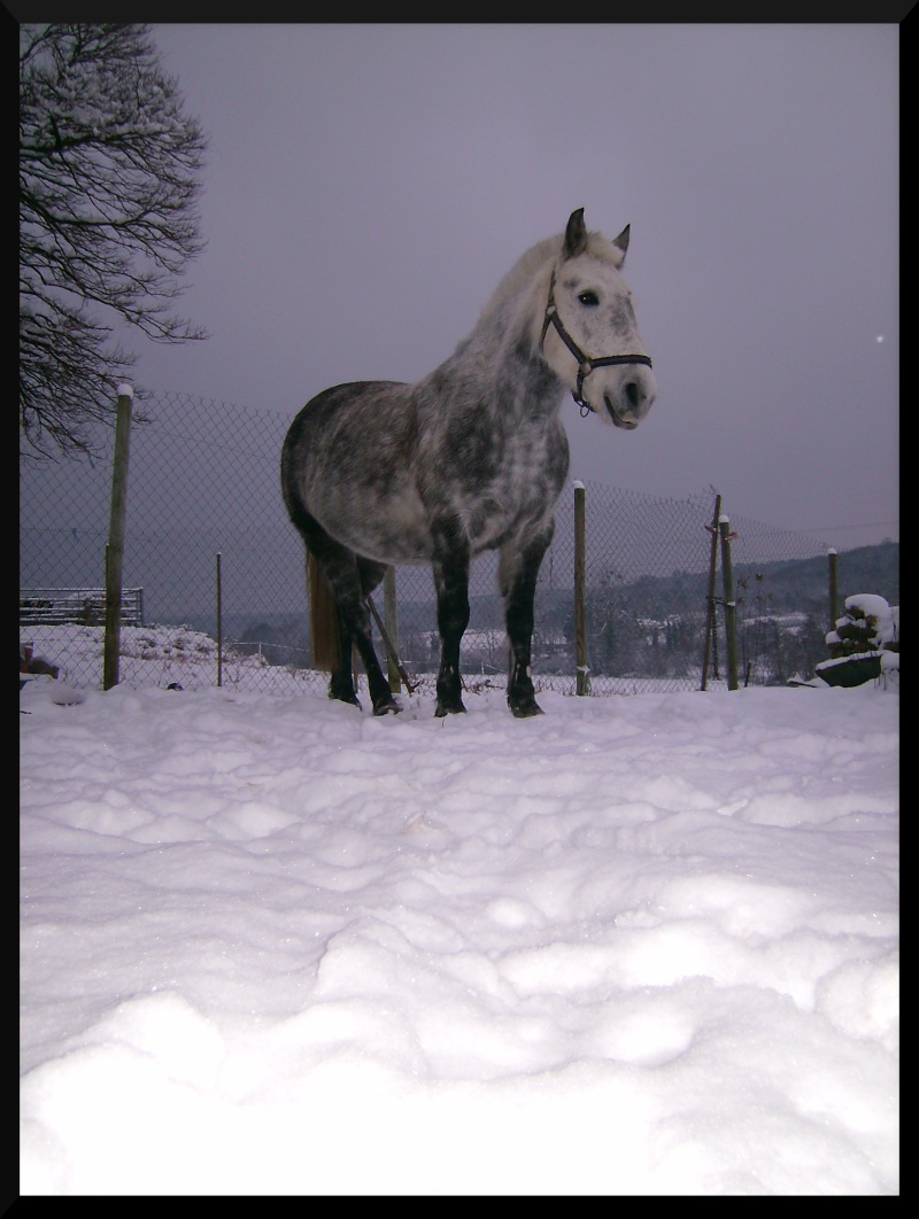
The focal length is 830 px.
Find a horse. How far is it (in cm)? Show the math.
Pixel: (464, 459)
Edge pixels: (317, 665), (628, 226)
Size in pixels = sqrt((628 - 317)**2 + (665 - 226)**2) = 538 px
Actual size ~ 226.9 cm
Depth = focal length * actual size / size in pixels = 830 * 226.9 / 538 = 350.1 cm
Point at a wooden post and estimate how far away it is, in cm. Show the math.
Pixel: (117, 538)
Edge pixels: (108, 688), (124, 386)
Size in pixels = sqrt((124 - 108)**2 + (688 - 386)**2) = 302 px
Actual size ~ 152.7 cm
Depth = focal length * actual size / size in pixels = 830 * 152.7 / 302 = 419.7 cm
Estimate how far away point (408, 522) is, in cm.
371.1
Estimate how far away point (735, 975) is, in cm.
142.1
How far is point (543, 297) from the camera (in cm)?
329.8
